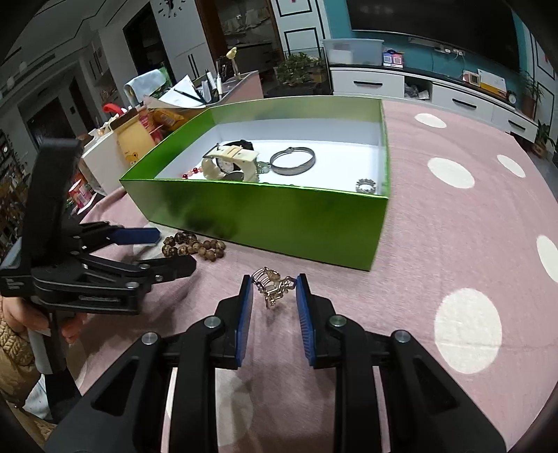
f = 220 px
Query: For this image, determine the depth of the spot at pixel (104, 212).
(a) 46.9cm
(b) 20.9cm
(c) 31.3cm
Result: (c) 31.3cm
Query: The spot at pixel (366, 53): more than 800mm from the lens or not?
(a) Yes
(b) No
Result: (a) Yes
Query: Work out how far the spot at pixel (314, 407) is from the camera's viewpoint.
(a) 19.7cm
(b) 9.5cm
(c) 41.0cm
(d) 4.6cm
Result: (b) 9.5cm
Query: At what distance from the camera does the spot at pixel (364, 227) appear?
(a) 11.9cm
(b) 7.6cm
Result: (a) 11.9cm
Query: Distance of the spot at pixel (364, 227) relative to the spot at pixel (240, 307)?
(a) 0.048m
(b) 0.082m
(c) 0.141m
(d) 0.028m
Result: (b) 0.082m
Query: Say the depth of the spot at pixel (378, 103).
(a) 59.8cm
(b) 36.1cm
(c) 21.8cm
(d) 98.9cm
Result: (c) 21.8cm
